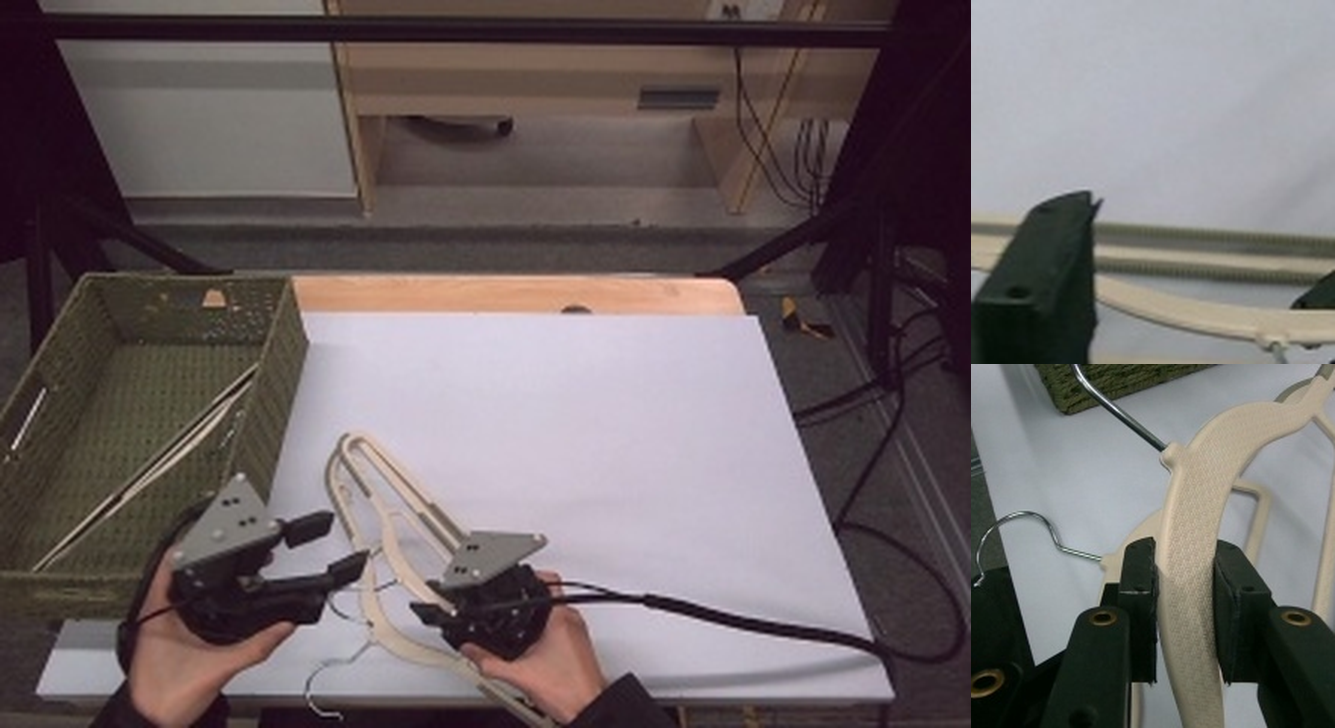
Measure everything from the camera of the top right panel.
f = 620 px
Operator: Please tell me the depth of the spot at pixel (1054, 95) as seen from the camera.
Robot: 36.8 cm
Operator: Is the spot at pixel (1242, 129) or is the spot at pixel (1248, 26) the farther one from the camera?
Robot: The spot at pixel (1248, 26)
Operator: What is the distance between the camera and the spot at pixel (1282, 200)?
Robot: 32.4 cm
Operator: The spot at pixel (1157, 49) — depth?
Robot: 40.1 cm
